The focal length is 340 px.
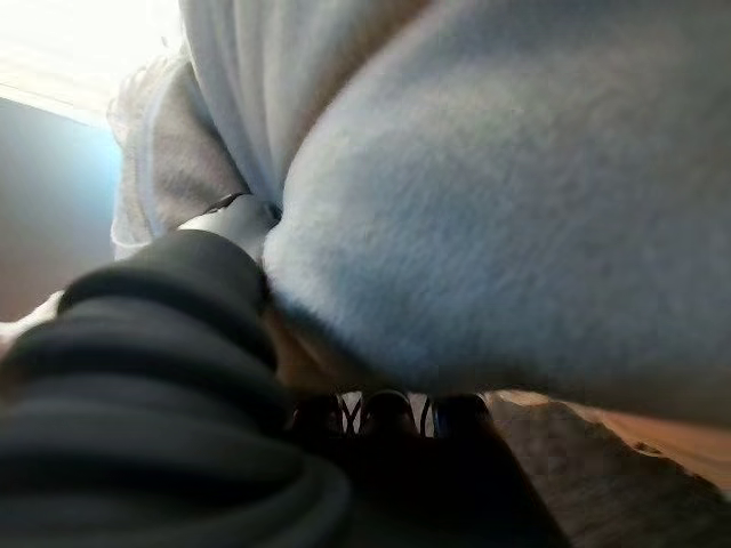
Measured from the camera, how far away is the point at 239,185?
0.310ft

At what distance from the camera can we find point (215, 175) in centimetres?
9.4

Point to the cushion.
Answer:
(514, 206)
